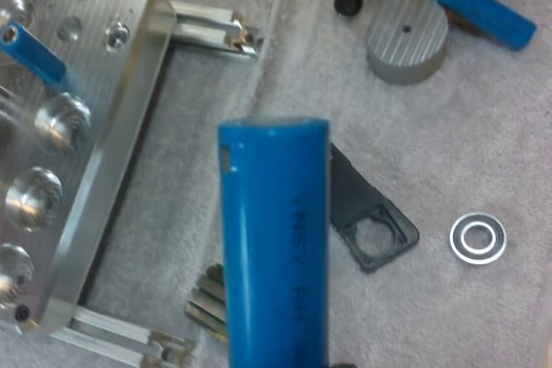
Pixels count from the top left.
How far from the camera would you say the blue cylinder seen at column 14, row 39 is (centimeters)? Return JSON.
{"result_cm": 34}

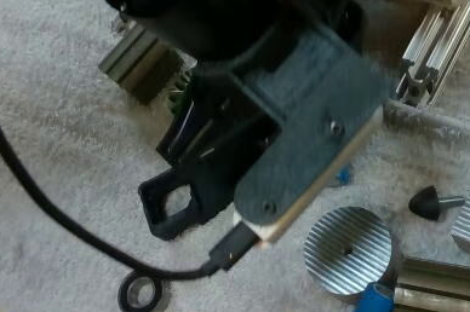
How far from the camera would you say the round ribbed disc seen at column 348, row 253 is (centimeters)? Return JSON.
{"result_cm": 39}

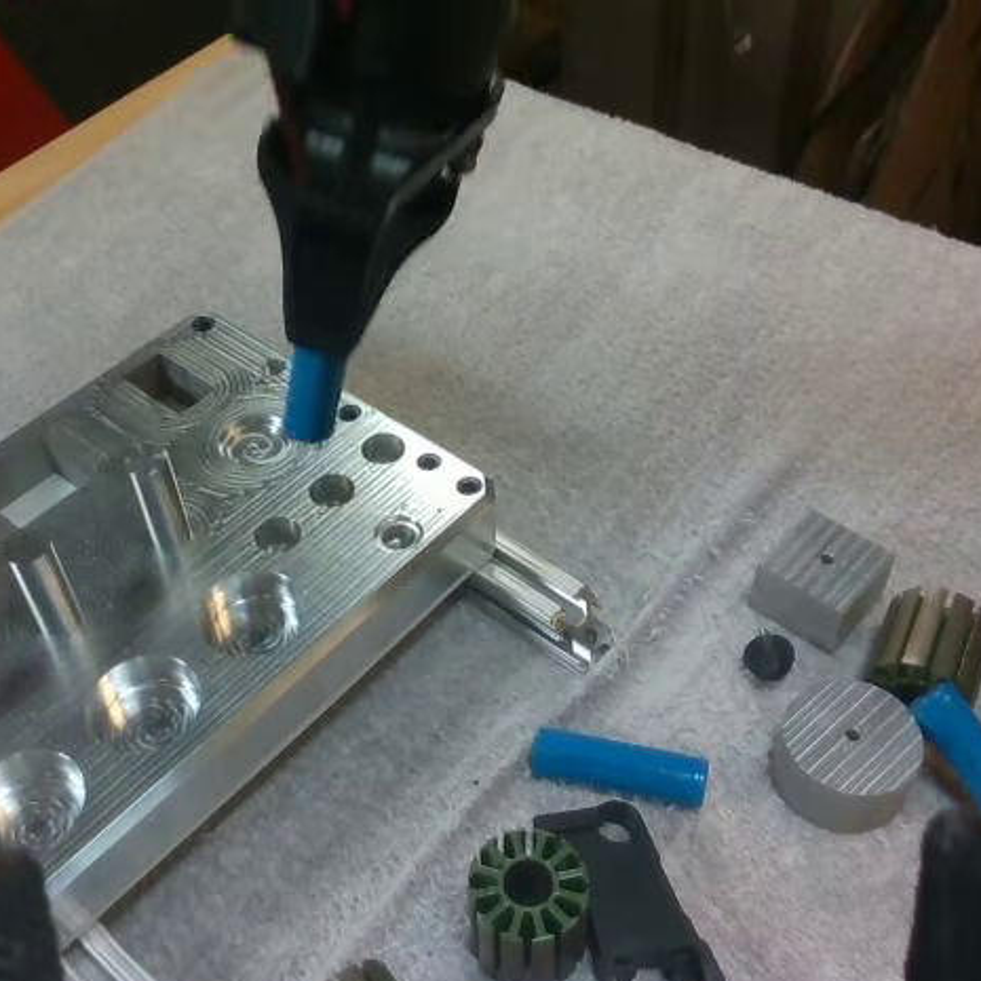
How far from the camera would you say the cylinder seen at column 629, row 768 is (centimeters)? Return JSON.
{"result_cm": 46}

